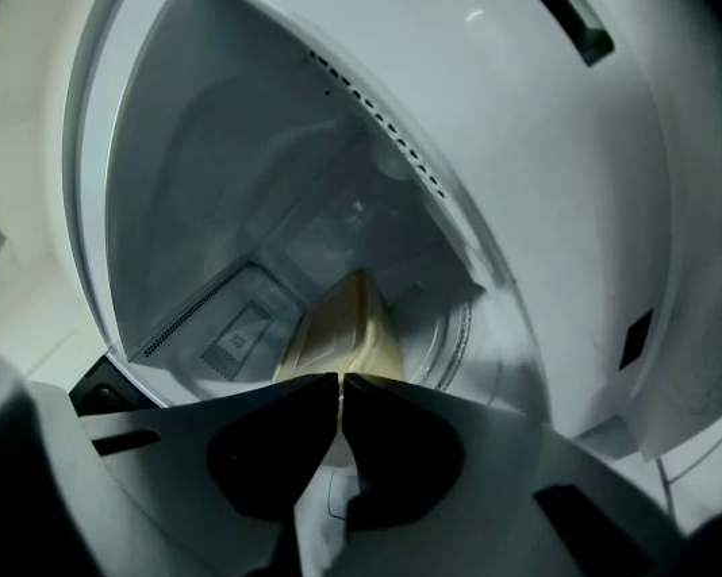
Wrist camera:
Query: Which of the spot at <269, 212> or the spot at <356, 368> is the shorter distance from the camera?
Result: Pretty sure it's the spot at <356, 368>.
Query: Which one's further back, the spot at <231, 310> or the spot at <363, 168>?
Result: I think the spot at <231, 310>.
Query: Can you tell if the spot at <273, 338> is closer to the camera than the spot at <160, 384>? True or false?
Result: False.
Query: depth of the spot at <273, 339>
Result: I'd estimate 31.9 centimeters.
